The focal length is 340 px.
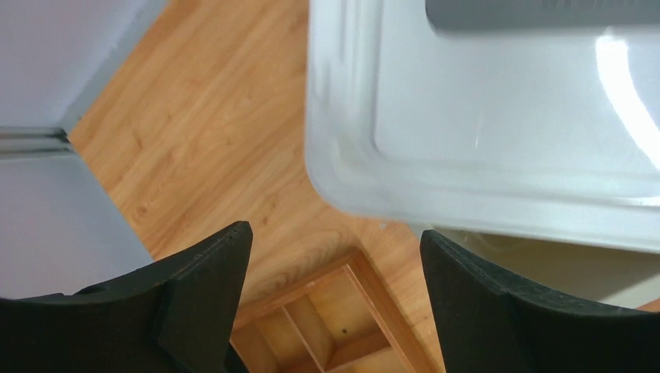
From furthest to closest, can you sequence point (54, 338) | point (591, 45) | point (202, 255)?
point (591, 45) > point (202, 255) > point (54, 338)

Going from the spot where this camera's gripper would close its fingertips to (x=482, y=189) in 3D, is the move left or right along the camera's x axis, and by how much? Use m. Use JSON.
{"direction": "right", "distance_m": 0.075}

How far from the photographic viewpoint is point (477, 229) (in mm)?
175

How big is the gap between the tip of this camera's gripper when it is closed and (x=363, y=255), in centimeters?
21.6

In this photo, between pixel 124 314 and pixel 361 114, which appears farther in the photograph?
pixel 361 114

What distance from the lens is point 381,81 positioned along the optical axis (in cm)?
17.6

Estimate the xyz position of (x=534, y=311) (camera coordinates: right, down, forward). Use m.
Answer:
(0.038, 0.023, 0.063)

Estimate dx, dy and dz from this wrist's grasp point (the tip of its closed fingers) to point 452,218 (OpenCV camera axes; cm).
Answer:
(6.2, -0.3, 2.8)

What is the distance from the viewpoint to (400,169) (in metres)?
0.181

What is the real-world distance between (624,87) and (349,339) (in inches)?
13.16

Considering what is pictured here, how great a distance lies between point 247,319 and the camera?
362 millimetres

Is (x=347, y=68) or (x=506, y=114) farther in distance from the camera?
(x=347, y=68)

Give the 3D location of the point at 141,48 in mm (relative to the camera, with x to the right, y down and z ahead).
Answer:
(-234, -170, 400)

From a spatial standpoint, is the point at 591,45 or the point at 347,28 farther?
the point at 347,28

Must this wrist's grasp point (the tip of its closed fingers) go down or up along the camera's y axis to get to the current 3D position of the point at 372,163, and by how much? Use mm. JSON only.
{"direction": "up", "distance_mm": 33}

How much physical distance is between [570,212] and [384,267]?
218mm

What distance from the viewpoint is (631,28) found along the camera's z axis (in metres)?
0.139

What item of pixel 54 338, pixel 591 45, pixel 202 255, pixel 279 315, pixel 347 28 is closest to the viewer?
pixel 54 338

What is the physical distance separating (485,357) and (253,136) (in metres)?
0.335

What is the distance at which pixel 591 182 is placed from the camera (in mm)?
154

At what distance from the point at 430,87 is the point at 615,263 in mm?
144

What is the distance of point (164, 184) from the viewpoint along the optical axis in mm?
424

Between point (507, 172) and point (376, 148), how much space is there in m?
0.067

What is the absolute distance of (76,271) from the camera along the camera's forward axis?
415 millimetres

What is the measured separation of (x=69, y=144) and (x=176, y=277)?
1.788 feet

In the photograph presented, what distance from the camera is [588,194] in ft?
0.508

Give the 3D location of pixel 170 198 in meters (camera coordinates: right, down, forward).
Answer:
(-0.210, 0.011, 0.424)
